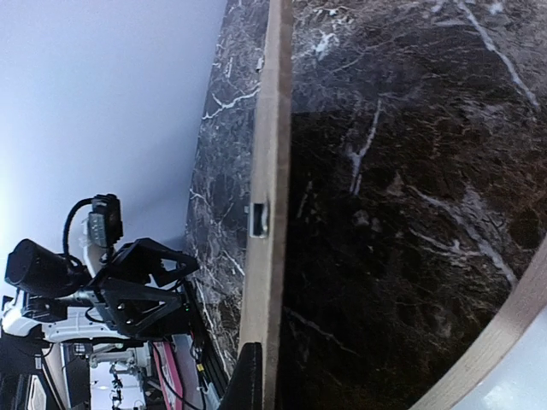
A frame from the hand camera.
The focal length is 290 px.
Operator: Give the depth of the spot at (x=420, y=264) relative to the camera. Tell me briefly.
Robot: It's roughly 14.9 cm from the lens.
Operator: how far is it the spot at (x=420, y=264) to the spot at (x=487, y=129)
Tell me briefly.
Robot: Around 8.3 cm.
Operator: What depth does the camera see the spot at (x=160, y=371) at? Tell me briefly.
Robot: Maybe 94.0 cm.
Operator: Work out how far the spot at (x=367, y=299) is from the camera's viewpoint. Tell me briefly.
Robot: Approximately 18.3 cm.
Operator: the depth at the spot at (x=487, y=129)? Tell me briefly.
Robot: Its depth is about 11.4 cm.
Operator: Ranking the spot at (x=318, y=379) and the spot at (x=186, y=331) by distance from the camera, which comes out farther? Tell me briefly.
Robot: Looks like the spot at (x=186, y=331).
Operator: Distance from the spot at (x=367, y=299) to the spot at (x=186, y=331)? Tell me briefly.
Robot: About 47.7 cm.
